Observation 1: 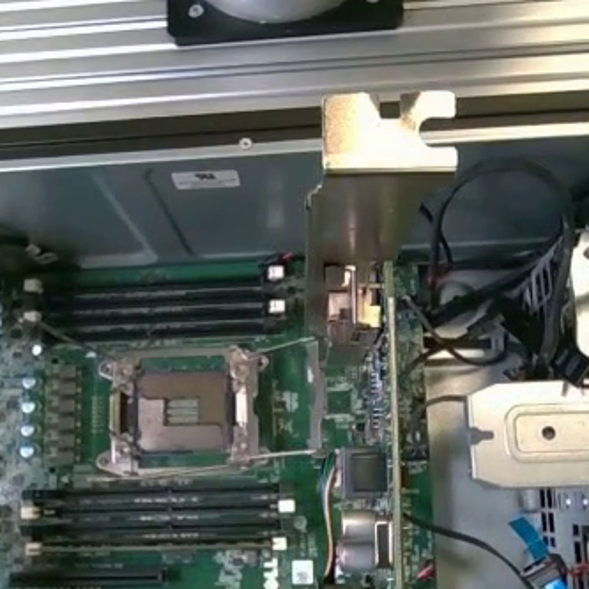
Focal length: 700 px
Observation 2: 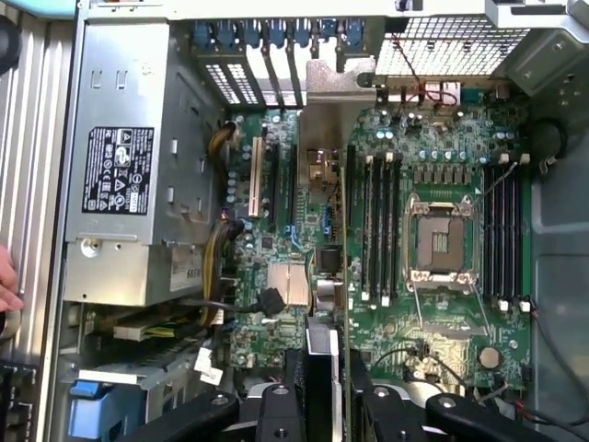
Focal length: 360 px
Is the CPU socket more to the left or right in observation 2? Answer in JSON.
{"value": "right"}

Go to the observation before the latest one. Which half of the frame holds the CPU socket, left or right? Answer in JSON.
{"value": "left"}

